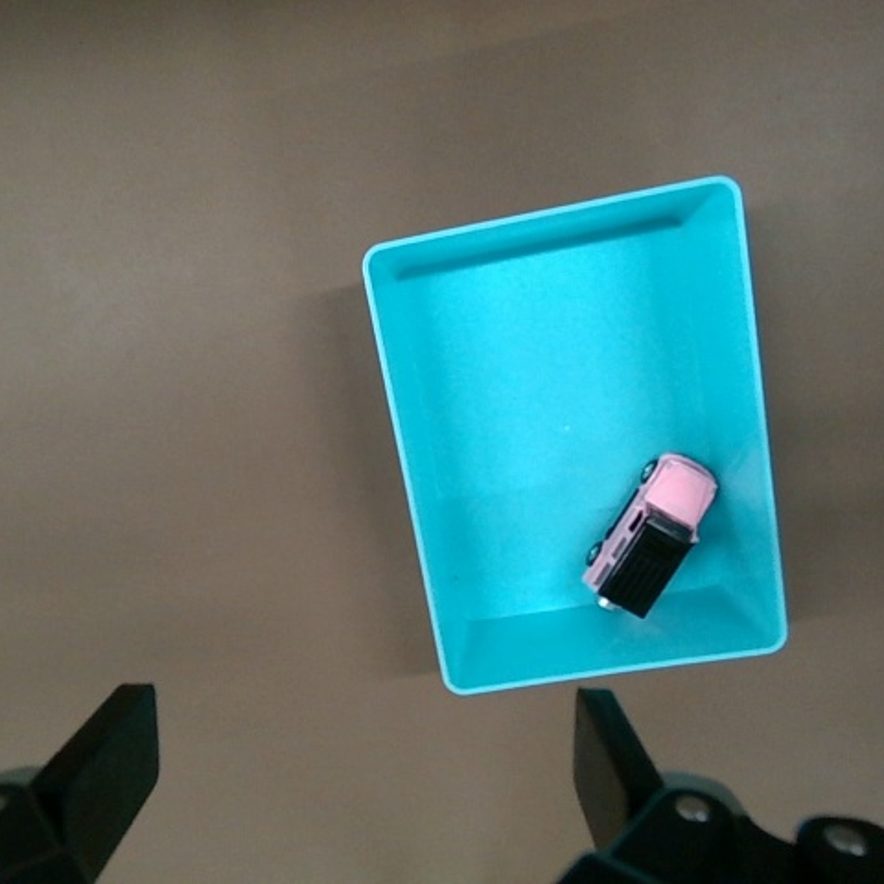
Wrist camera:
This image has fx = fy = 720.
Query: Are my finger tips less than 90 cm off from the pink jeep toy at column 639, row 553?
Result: yep
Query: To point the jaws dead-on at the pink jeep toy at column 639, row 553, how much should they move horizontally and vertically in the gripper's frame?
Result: 17.2 cm right, 5.9 cm down
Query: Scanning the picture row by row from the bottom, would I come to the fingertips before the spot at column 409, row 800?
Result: nope
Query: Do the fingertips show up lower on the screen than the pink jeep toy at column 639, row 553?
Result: yep
